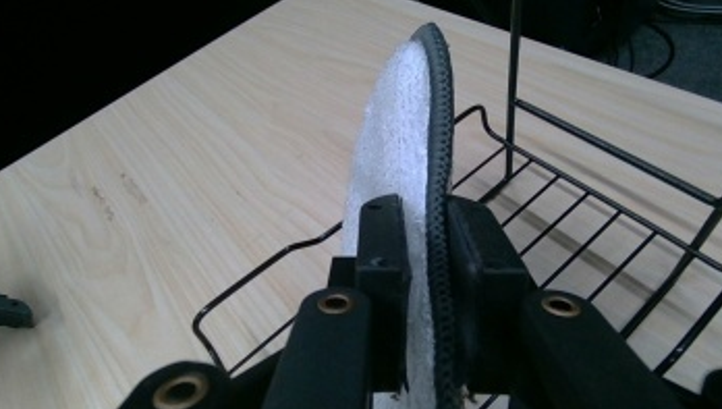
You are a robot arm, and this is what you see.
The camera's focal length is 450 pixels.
| the spot at x=561, y=189 depth (from camera) | 0.269 metres |
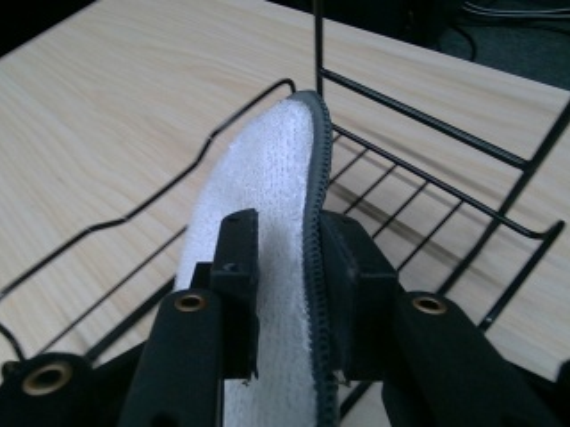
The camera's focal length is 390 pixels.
| the spot at x=250, y=306 depth (from camera) | 0.073 metres |
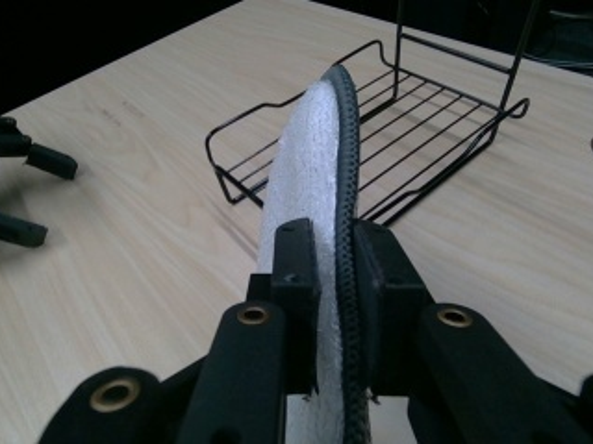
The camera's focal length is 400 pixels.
| the spot at x=353, y=246 depth (from camera) | 0.095 metres |
